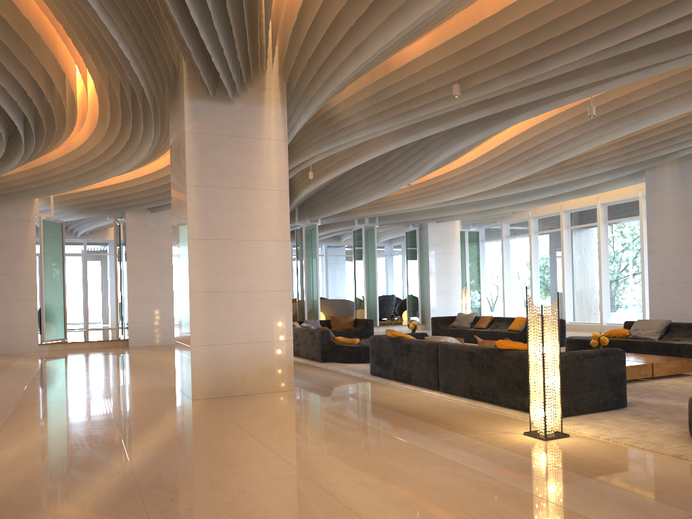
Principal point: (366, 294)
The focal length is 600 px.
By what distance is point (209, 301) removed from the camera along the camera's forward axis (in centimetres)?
707

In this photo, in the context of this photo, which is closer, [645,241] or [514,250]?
[645,241]

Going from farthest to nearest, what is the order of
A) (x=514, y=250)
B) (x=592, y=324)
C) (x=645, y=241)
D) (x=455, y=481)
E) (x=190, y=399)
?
(x=514, y=250) → (x=592, y=324) → (x=645, y=241) → (x=190, y=399) → (x=455, y=481)

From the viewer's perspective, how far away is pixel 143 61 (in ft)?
20.5

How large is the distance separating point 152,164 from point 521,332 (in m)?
8.48

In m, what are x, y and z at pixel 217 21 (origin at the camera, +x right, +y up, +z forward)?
(-1.36, 2.47, 5.44)

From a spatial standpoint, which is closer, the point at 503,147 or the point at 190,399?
the point at 190,399

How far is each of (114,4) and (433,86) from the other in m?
3.71

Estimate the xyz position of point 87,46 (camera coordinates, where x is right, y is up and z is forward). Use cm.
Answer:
(-298, 263, 639)

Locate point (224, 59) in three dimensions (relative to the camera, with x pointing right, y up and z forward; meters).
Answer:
(-1.56, 2.58, 6.58)

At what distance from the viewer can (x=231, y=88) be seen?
7.03 meters

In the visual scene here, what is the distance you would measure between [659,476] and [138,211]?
1476 centimetres

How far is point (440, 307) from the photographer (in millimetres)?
19782

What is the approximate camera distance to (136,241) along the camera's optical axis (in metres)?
15.7

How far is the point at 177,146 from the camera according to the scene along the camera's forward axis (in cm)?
752

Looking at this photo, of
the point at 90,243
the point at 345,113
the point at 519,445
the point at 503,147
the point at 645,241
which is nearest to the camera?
the point at 519,445

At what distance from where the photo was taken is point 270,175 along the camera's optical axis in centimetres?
742

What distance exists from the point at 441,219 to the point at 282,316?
12.4 m

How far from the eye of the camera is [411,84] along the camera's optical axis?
748 centimetres

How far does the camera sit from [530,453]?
14.0 ft

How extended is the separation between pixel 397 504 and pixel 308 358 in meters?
7.79

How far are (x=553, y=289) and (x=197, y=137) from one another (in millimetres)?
13672

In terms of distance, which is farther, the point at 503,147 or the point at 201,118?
the point at 503,147
